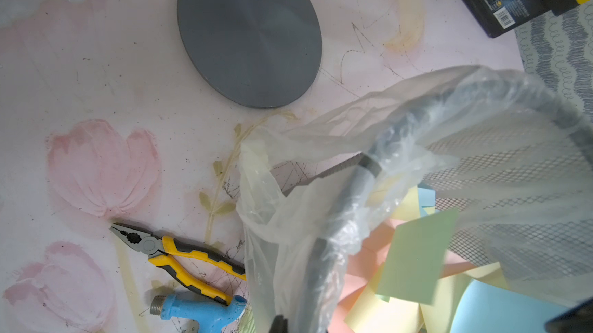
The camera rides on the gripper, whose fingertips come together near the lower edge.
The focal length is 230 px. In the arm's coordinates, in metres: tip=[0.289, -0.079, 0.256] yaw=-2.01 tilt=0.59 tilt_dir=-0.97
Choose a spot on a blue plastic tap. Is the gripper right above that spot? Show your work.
Blue plastic tap: at (213, 316)
Where the gripper would land: (244, 246)
Offset right in the picture: about -0.036 m
Offset up in the picture: about -0.080 m
Picture right, in the arm's axes = (cos(yaw), sin(yaw)) = (cos(-2.01), sin(-2.01)) = (-0.425, -0.905)
Picture up, in the arm's axes = (-sin(yaw), cos(yaw)) = (0.905, -0.425)
Move = offset right * picture right + offset up * picture up = -0.036 * (-0.425, -0.905) + (-0.080) * (0.905, -0.425) = (-0.057, 0.067) m
Target = tip + move = (0.289, -0.079) + (-0.057, 0.067) = (0.232, -0.012) m
Length of the move = sqrt((-0.057)^2 + 0.067^2) = 0.088 m
Lined up (within 0.02 m)? 0.088 >= 0.02, so no
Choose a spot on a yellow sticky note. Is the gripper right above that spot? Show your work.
Yellow sticky note: at (387, 324)
Where the gripper would land: (244, 246)
Offset right in the picture: about 0.110 m
Offset up in the picture: about -0.050 m
Picture right, in the arm's axes = (cos(yaw), sin(yaw)) = (cos(-2.01), sin(-2.01)) = (-0.425, -0.905)
Picture up, in the arm's axes = (-sin(yaw), cos(yaw)) = (0.905, -0.425)
Move = offset right * picture right + offset up * picture up = 0.110 * (-0.425, -0.905) + (-0.050) * (0.905, -0.425) = (-0.092, -0.078) m
Target = tip + move = (0.289, -0.079) + (-0.092, -0.078) = (0.197, -0.157) m
Length of the move = sqrt((-0.092)^2 + (-0.078)^2) = 0.121 m
Lined up (within 0.02 m)? 0.121 >= 0.02, so no
